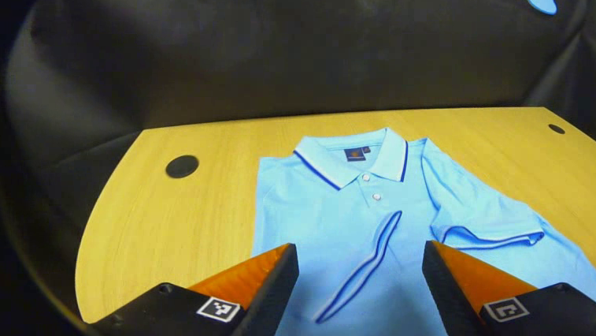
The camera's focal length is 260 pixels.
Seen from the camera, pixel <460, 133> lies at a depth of 358 mm.
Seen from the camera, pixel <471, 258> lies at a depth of 104 mm.
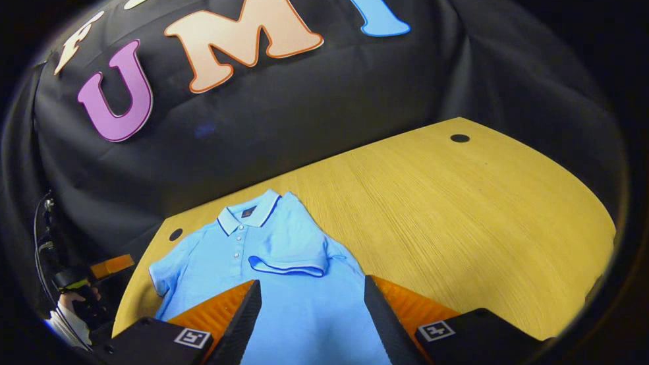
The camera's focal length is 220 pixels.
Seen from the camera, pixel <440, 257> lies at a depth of 229 mm.
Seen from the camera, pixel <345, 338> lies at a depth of 171 mm.
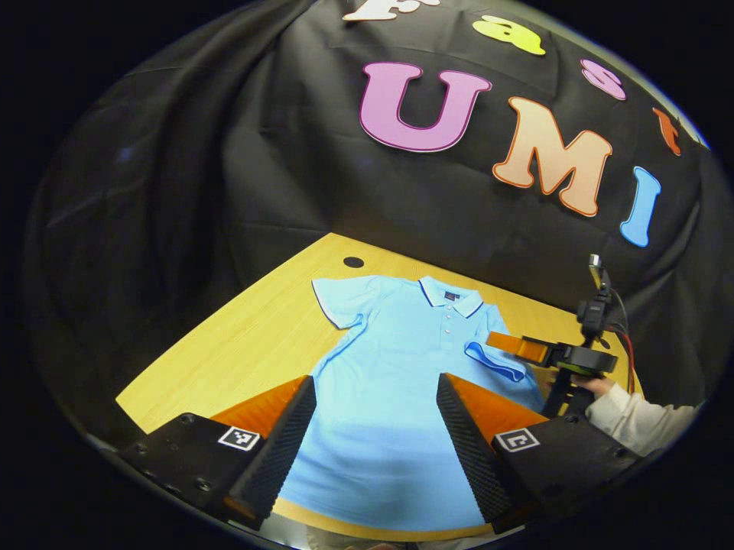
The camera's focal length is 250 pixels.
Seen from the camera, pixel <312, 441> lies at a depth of 226 mm.
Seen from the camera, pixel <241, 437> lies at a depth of 63 mm.
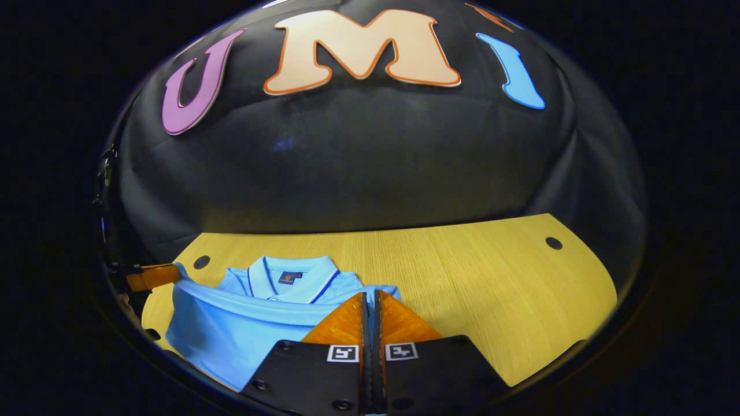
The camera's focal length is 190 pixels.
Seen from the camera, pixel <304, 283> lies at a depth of 258 mm.
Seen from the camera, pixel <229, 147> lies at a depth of 257 mm.
